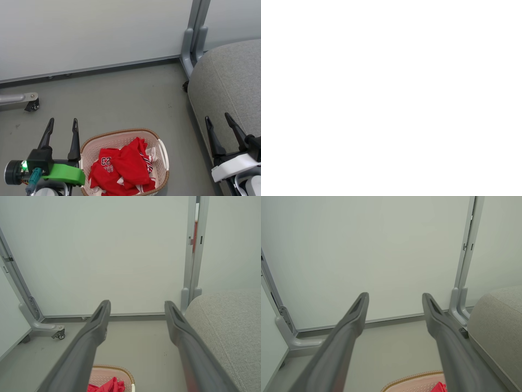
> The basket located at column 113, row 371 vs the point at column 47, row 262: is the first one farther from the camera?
No.
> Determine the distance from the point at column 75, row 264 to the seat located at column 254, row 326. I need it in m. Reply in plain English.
Around 0.779 meters, point to point.
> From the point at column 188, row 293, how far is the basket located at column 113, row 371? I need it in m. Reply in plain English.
They're about 0.542 meters apart.
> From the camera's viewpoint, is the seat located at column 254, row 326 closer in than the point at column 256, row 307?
Yes.
